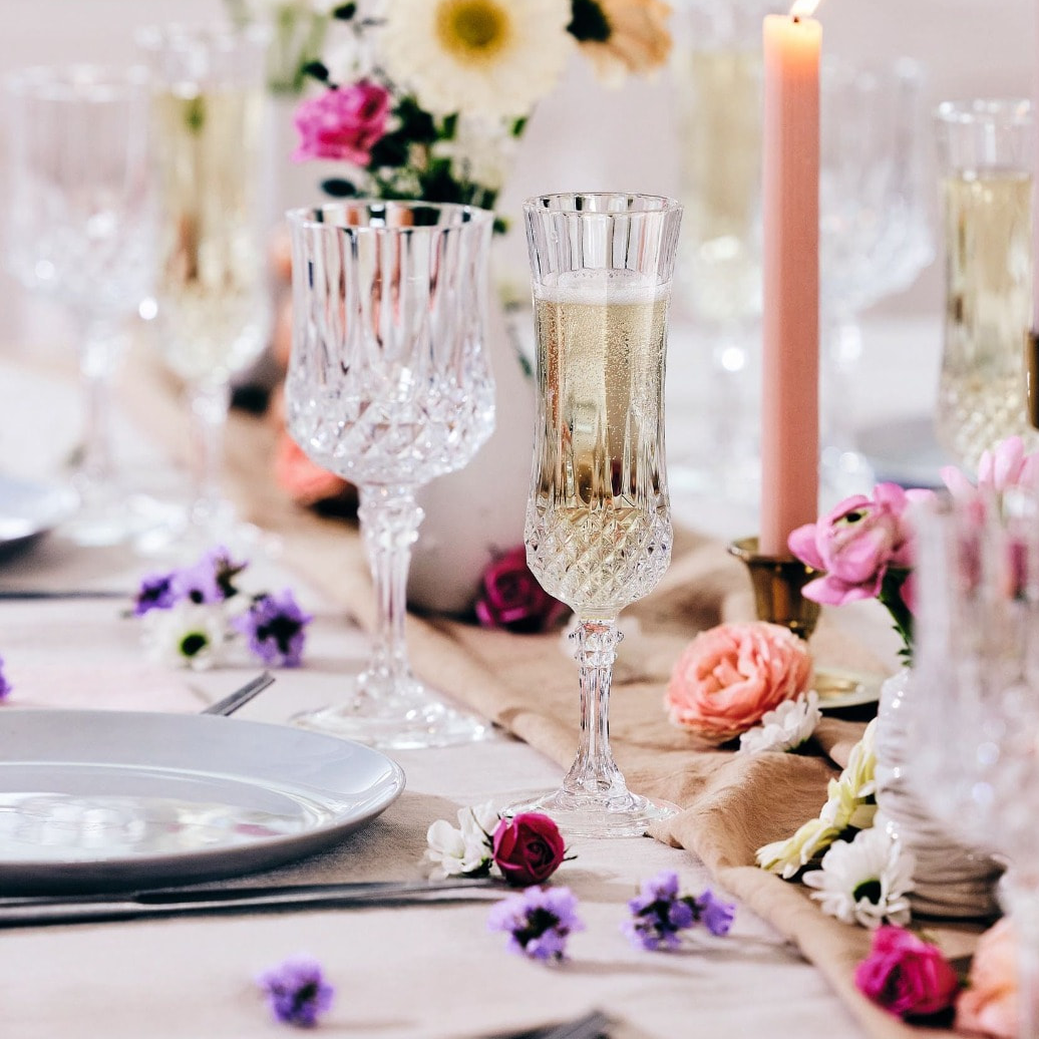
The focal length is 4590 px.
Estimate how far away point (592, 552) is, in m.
1.47
